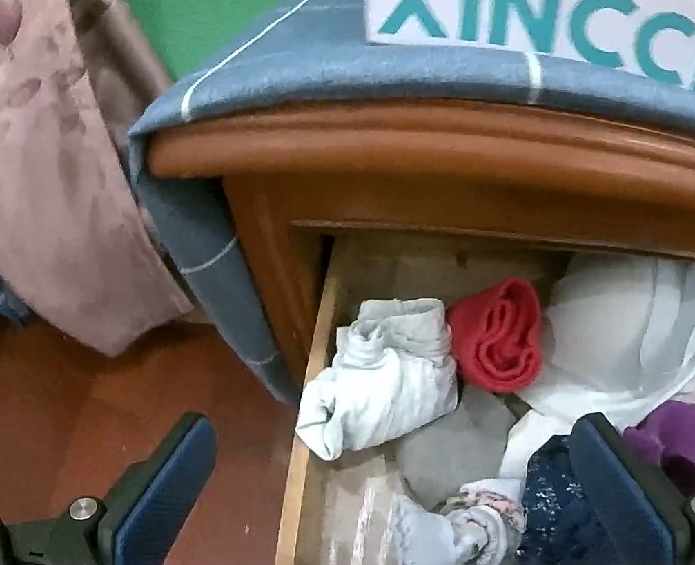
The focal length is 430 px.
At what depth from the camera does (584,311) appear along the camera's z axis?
24.3 cm

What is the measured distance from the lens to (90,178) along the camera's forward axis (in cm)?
47.1

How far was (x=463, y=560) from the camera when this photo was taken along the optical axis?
0.548ft

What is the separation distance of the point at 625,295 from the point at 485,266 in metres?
0.149

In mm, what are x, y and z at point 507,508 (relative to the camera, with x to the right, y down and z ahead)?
(81, 119, 189)

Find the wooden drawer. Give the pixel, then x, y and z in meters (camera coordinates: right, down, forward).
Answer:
(321, 356), at (-0.016, 0.044, 0.251)

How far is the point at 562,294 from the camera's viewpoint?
0.262m

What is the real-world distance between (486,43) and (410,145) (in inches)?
2.30

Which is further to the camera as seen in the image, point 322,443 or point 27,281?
point 27,281

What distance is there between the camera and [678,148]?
121 mm

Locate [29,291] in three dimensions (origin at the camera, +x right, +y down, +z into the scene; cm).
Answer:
(-45.7, 0.8, 48.2)

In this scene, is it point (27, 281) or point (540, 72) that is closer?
point (540, 72)

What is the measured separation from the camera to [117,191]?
1.596 ft

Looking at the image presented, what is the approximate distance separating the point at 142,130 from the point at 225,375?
0.532 meters

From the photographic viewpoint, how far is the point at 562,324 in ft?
0.826

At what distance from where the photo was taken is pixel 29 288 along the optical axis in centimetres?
48.1

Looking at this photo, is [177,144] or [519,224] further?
[519,224]

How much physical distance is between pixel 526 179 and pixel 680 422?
16.9 centimetres
